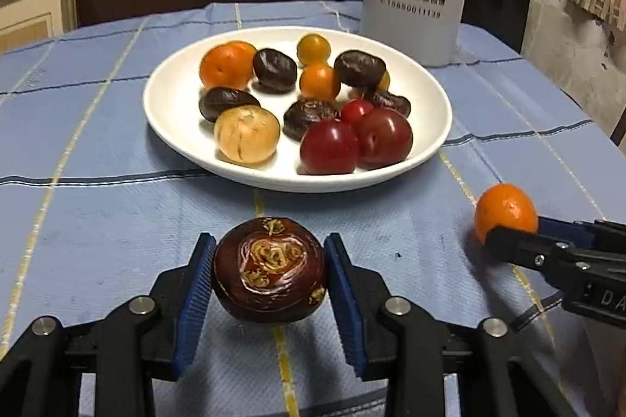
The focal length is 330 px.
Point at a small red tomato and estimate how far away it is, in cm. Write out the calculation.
Pixel: (329, 145)
Edges: (300, 148), (358, 146)
Apparent span = sqrt((358 - 300)^2 + (148 - 146)^2) = 58 px
Actual span ≈ 3.6 cm
Depth = focal length * actual span / apparent span = 330 * 3.6 / 58 = 20.5 cm
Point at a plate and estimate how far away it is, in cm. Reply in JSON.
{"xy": [172, 91], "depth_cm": 28.3}
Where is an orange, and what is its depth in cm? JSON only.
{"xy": [504, 204], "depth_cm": 15.5}
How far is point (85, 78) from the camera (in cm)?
35.5
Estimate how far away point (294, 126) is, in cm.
24.1
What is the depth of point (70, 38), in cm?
46.8
